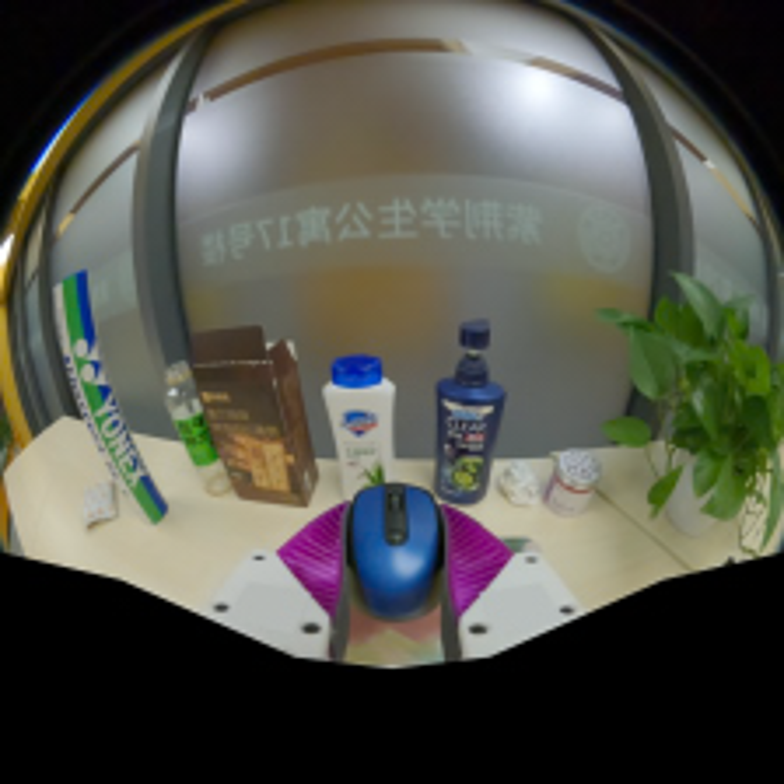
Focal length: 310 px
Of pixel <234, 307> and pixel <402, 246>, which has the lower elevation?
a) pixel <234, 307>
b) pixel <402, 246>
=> a
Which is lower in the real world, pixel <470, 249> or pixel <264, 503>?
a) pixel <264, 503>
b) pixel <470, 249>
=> a
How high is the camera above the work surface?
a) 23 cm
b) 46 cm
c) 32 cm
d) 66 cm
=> c
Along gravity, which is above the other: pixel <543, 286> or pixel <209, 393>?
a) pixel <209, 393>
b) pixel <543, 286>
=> b
